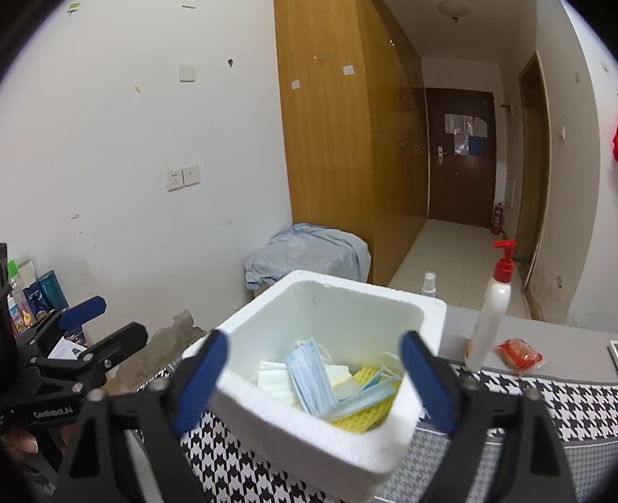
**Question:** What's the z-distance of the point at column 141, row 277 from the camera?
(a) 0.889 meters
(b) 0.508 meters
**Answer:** a

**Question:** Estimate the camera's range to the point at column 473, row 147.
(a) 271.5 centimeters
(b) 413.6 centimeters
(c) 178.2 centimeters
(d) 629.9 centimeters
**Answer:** a

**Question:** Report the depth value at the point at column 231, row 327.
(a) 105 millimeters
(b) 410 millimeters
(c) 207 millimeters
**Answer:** c

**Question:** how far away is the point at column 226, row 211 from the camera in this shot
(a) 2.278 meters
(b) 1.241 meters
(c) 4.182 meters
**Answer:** b

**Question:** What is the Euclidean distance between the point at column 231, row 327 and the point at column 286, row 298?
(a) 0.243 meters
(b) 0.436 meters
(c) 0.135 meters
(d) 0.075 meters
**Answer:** d

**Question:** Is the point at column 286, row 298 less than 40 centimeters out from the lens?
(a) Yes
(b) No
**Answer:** a

